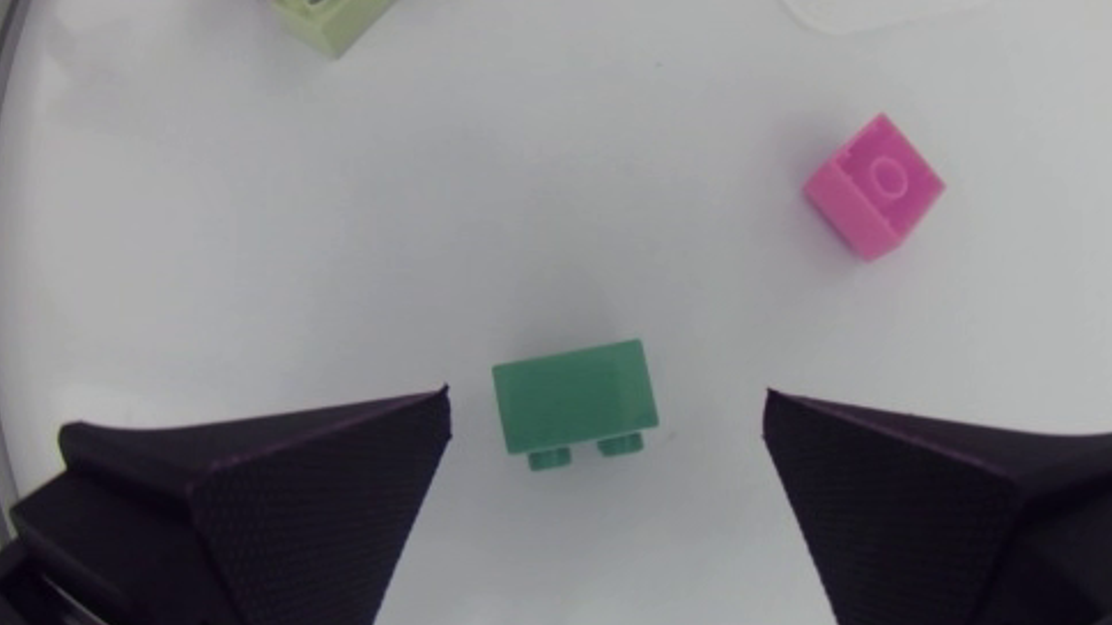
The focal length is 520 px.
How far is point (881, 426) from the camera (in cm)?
6.4
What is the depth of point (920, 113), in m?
0.17
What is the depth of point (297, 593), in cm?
4.8
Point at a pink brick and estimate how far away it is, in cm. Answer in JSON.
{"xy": [874, 187], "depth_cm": 13.6}
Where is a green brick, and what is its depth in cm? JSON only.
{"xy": [577, 398], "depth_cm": 10.3}
